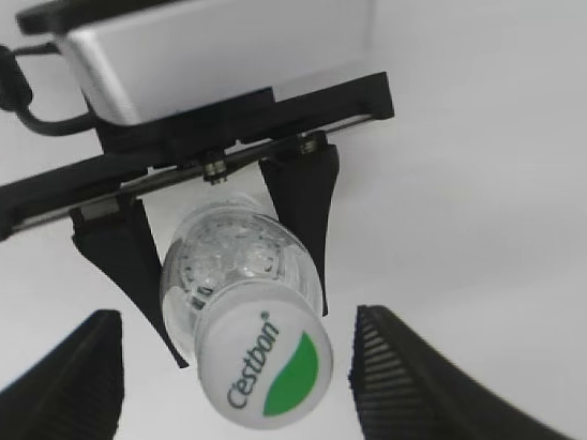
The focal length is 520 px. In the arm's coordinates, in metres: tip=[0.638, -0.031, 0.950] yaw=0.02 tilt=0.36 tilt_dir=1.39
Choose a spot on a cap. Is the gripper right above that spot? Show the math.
Cap: at (266, 365)
Spot straight below the gripper: (241, 347)
Gap right in the image ≈ 0.005 m
Gap up in the image ≈ -0.003 m
Image right, in the arm's axes = (cos(yaw), sin(yaw)) = (cos(0.02), sin(0.02)) = (1.000, 0.020)
Image up, in the arm's axes = (-sin(yaw), cos(yaw)) = (-0.020, 1.000)
Move = gap right · image right + gap up · image up = 0.005 · (1.000, 0.020) + (-0.003) · (-0.020, 1.000) = (0.005, -0.003) m
New position = tip + move = (0.638, -0.031) + (0.005, -0.003) = (0.643, -0.034) m
Distance to move = √(0.005² + (-0.003)²) = 0.006 m
Lined up (within 0.02 m)? 0.006 < 0.02, so yes
